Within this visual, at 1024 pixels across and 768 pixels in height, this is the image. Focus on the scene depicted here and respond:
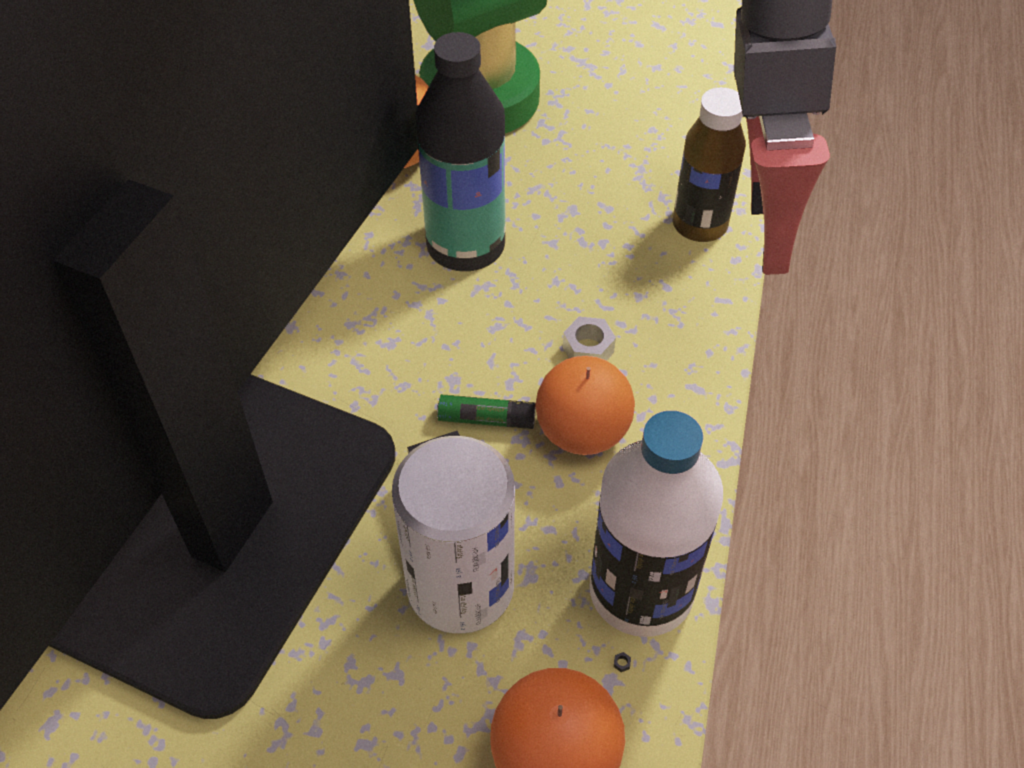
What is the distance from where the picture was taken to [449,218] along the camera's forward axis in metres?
0.825

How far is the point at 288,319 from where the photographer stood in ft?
2.392

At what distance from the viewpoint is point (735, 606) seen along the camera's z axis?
5.085ft

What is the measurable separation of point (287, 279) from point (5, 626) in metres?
0.259

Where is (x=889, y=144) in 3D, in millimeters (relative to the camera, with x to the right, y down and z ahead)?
(685, -434, 2093)

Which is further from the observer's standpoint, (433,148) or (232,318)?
(433,148)

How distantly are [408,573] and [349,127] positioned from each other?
0.277 meters

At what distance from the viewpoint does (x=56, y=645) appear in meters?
0.681

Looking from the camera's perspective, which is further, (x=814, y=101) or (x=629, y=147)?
(x=629, y=147)

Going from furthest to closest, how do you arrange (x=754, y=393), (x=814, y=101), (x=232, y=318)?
(x=754, y=393) → (x=232, y=318) → (x=814, y=101)

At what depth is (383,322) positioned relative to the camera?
83.9 centimetres

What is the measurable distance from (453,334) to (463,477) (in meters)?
0.232

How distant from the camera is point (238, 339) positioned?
0.678 m

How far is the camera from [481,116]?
2.506 feet

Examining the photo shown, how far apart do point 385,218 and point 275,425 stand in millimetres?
212

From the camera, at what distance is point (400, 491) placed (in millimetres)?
612

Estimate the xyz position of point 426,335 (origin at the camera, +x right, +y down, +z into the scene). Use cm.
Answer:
(-6.2, -3.5, 83.2)
